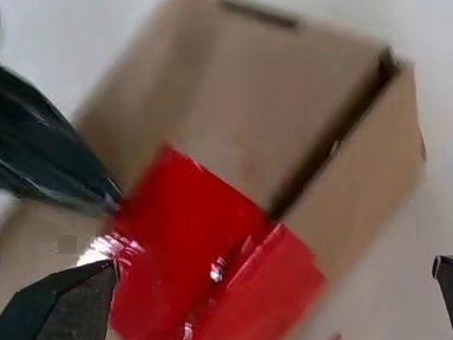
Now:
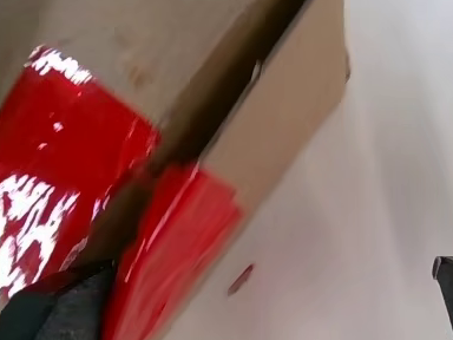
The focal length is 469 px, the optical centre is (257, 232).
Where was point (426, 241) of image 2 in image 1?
out of view
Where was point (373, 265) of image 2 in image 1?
out of view
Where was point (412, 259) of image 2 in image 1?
out of view
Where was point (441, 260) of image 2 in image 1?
on the gripper
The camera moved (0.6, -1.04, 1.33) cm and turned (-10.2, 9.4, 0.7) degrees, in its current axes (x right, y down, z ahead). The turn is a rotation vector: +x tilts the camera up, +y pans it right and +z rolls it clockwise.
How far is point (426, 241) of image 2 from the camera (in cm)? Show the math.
Match in image 1: out of view, so can't triangulate
Depth ≈ 12.6 cm
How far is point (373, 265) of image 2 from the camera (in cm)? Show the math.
Match in image 1: out of view, so can't triangulate
Depth ≈ 12.9 cm
